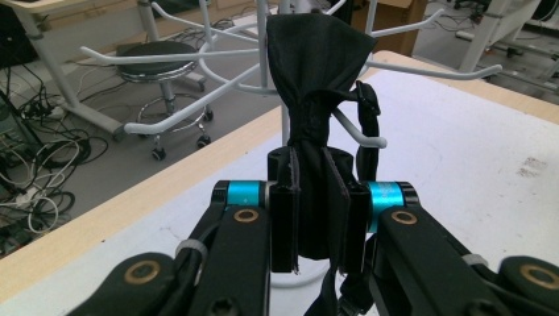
Of point column 323, row 224 and point column 185, row 236, the camera is farther from point column 185, row 236.
The scene depth at point column 375, row 261 is 0.076 m.
Between point column 30, row 16 and point column 355, row 70, the one lying at greater depth is point column 30, row 16.
Point column 145, row 144 lies at roughly 1.447 m from the camera.
Judging by eye, point column 483, row 212 is 0.331 m from the camera.
Straight-line distance, point column 185, row 236 to point column 375, row 261: 0.269 m.
distance from point column 145, row 144 to point column 483, row 212 is roughly 1.451 m
From point column 323, row 224 to point column 355, row 70 it is 0.054 m.
